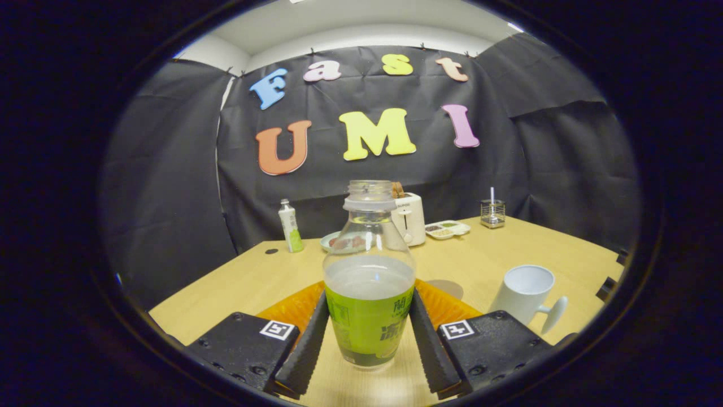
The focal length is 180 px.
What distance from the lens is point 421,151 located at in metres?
0.793

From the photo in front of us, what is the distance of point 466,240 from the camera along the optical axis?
511 mm

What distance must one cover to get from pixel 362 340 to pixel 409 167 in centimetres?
79.4

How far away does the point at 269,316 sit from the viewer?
0.077m

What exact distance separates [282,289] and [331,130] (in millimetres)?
792

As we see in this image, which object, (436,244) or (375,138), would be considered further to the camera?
(375,138)

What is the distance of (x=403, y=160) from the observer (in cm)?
79.9

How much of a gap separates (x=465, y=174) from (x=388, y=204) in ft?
2.807

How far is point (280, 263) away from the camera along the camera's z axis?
0.500m

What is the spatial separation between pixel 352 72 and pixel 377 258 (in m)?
1.171

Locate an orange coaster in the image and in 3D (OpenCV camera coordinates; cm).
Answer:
(291, 308), at (-4.9, 7.5, 9.2)

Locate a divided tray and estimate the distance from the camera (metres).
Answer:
(447, 229), 0.613 metres

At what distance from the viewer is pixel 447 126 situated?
0.775m

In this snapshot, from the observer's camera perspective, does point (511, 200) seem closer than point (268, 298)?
No

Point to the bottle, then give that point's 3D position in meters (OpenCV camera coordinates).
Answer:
(369, 282), at (0.002, 0.048, 0.093)

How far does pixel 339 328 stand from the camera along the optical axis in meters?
0.104

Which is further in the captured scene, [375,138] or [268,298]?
[375,138]

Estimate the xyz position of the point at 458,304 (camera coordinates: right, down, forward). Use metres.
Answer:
(0.058, 0.071, 0.088)

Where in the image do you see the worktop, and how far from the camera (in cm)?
[254,277], 39.8 cm

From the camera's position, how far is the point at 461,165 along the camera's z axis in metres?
0.789

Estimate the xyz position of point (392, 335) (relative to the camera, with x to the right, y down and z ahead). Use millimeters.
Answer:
(19, 108, 99)

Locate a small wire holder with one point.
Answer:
[492, 213]

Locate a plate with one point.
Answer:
(326, 243)
